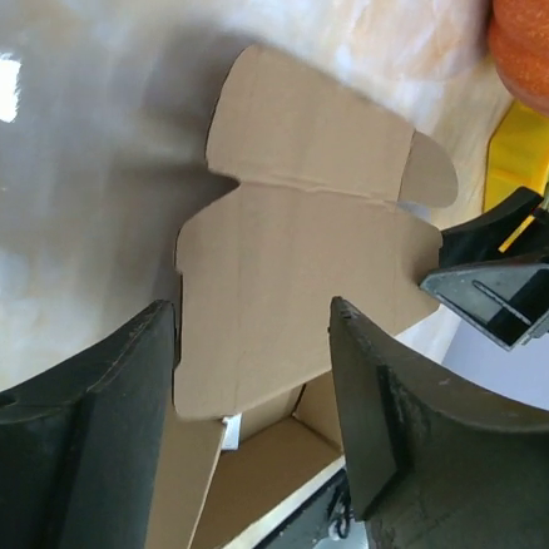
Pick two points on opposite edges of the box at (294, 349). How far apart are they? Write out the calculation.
Actual size ≈ 23.2 cm
Edges: (267, 513), (338, 84)
Apparent size = √((338 - 267)² + (513 - 84)²) = 435 px
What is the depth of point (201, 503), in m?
0.193
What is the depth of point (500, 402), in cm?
7.4
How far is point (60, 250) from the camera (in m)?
0.158
